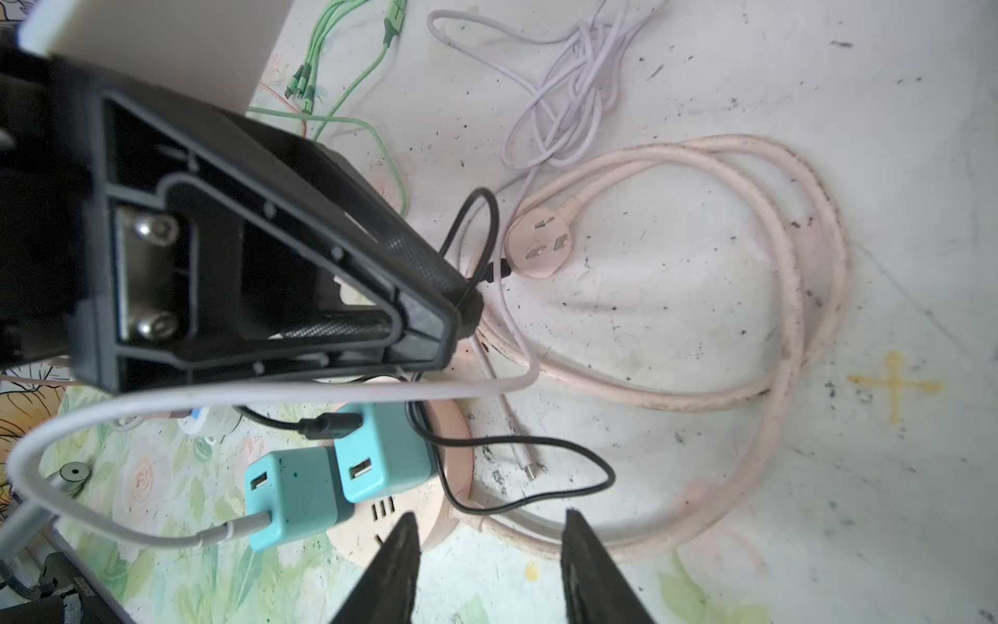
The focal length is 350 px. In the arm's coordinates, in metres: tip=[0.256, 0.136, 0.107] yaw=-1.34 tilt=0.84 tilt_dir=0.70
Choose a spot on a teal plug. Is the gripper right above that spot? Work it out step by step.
Teal plug: at (292, 479)
Where the gripper would land: (573, 481)
Offset right in the image ≈ -0.129 m
Offset up in the image ≈ 0.003 m
Image right, in the arm's axes = (cos(yaw), sin(yaw)) = (cos(-1.34), sin(-1.34)) = (0.229, -0.973)
Image up, in the arm's axes = (-sin(yaw), cos(yaw)) = (0.973, 0.229)
Move = offset right * image right + offset up * image up = -0.129 * (0.229, -0.973) + 0.003 * (0.973, 0.229) = (-0.027, 0.126) m
New position = tip + move = (0.256, 0.136) + (-0.027, 0.126) = (0.229, 0.262) m
Length of the move = sqrt((-0.027)^2 + 0.126^2) = 0.129 m
Lined up (within 0.02 m)? 0.129 >= 0.02, so no
